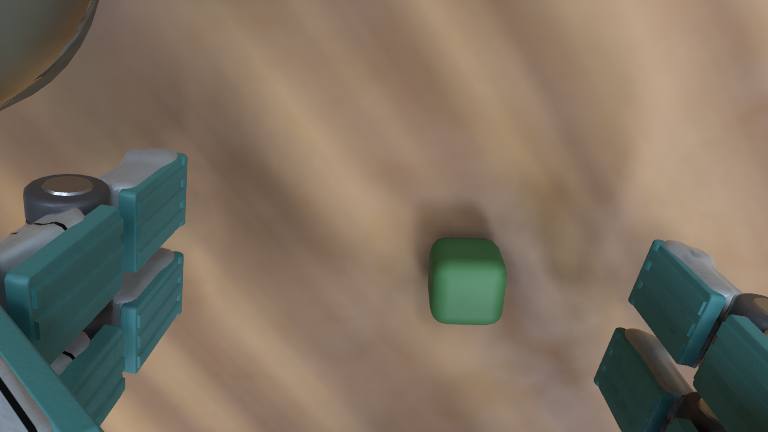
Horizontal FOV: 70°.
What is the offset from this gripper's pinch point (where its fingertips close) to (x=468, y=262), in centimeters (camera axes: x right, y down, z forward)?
(1.8, -0.3, 0.8)

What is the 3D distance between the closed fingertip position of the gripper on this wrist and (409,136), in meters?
0.042

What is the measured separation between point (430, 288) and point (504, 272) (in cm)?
2.2

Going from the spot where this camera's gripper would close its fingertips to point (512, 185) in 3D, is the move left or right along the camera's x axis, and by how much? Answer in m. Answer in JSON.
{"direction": "right", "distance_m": 0.033}

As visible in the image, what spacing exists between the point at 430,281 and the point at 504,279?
0.022m

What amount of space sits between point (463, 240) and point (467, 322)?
0.082 ft

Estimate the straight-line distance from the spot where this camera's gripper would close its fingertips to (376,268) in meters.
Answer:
0.032

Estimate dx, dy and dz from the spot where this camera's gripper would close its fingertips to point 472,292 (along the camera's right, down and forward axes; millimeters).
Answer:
(19, 6, 8)

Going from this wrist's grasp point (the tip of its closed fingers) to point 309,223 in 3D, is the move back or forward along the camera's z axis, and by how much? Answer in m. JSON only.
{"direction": "forward", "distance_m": 0.025}

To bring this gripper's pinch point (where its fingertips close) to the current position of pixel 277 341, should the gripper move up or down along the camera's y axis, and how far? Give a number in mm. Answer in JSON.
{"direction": "down", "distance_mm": 28}

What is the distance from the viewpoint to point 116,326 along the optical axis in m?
0.116

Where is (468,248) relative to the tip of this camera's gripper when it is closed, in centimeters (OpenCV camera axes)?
(1.9, -0.6, 1.5)

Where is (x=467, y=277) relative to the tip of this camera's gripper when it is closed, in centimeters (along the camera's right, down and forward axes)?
(1.7, 0.1, 0.7)

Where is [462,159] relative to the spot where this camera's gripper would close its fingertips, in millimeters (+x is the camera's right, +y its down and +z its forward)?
(17, -33, 15)

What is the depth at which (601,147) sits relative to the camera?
0.161 m

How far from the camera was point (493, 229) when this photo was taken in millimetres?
173

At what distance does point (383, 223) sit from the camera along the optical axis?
6.82 inches

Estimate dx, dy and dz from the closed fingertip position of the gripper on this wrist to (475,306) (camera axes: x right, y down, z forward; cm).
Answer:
(2.0, 1.0, 1.0)

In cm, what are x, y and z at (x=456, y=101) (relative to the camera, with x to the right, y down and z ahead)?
(2.1, -3.3, 15.7)

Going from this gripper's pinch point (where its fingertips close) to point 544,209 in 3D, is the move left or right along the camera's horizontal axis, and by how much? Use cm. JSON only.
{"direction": "right", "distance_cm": 4.3}
